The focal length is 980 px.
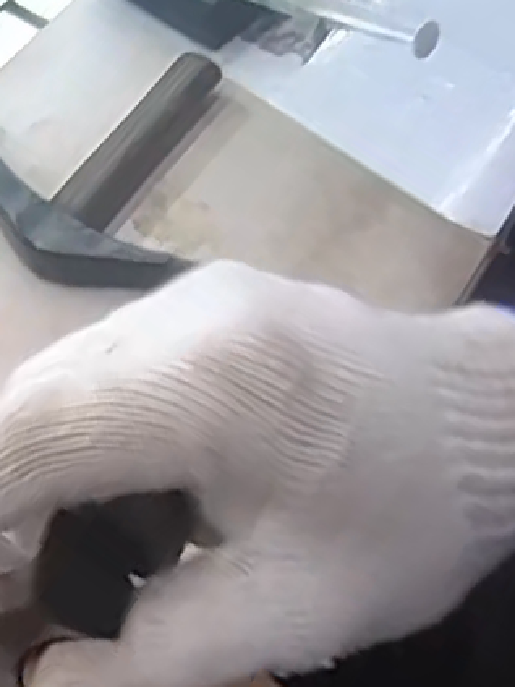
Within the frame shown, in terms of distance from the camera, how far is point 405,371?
0.23 metres

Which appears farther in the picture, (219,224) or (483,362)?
(219,224)

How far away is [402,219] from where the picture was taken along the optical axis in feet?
1.48

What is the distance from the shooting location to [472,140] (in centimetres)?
47.4

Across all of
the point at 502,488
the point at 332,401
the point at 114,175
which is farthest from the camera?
the point at 114,175

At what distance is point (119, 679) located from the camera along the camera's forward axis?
22.4 centimetres

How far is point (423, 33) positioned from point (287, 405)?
0.23 m

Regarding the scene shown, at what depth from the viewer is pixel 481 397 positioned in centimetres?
23.9

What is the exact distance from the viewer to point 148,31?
1.621ft

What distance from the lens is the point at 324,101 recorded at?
472mm

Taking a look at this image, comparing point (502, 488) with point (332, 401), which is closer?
point (332, 401)

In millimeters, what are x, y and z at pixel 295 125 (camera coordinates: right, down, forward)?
(19, -106, 466)

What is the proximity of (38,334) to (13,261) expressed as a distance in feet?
0.13

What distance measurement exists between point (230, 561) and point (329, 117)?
0.29 metres

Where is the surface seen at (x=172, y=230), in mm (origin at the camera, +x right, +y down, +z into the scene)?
(-38, -51, 438)

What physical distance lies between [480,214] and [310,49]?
123 mm

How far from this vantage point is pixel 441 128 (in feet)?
1.56

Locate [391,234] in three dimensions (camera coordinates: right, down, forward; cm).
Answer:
(6.1, -5.1, 44.8)

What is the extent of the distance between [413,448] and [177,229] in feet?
0.79

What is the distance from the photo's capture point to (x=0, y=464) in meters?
0.20

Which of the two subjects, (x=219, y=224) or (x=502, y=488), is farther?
(x=219, y=224)

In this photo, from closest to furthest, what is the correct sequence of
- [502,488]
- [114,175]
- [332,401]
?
[332,401] < [502,488] < [114,175]

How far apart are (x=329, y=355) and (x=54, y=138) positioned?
0.28 metres
